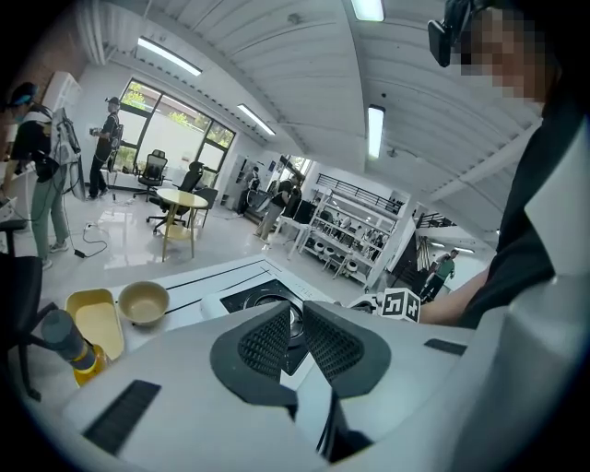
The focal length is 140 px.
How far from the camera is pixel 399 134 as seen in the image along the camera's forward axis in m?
1.777

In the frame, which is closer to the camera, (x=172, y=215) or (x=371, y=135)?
(x=172, y=215)

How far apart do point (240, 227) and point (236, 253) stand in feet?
4.596

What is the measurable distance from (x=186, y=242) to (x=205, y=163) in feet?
11.512

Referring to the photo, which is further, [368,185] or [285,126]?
[368,185]

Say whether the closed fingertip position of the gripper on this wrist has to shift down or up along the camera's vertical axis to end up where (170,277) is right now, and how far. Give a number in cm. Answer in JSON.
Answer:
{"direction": "down", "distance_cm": 8.2}

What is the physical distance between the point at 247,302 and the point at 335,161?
4.688 meters

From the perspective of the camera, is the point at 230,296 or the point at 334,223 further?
the point at 334,223

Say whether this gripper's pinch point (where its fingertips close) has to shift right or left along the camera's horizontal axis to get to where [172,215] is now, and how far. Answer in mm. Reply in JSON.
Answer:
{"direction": "left", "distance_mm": 1599}

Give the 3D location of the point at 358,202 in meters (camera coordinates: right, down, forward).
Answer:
(1.750, -0.898, 3.689)

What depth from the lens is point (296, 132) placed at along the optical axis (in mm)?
3450

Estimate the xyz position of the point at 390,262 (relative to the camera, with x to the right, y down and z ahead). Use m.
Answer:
(3.993, 1.198, 5.183)

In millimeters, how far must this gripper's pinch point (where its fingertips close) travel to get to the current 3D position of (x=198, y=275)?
464

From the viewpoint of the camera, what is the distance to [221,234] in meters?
2.665

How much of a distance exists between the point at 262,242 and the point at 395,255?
5.272 metres

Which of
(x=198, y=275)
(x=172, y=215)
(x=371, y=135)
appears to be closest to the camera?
(x=198, y=275)

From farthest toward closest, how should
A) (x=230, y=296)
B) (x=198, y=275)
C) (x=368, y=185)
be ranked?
1. (x=368, y=185)
2. (x=198, y=275)
3. (x=230, y=296)

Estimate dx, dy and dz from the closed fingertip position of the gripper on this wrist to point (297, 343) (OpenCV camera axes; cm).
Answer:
(-0.5, 19.3, 15.6)

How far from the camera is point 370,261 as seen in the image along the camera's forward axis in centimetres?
359.0

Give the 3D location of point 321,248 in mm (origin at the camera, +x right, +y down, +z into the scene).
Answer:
(719, 412, 3922)

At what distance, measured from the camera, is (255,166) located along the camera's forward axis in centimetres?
482.0

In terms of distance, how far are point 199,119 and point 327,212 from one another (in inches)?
187.87

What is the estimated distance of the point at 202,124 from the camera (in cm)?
308.9

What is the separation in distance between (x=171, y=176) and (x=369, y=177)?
572.8cm

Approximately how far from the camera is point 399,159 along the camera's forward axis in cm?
249.4

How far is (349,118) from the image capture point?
204.4cm

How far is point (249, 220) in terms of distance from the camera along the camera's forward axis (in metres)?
4.434
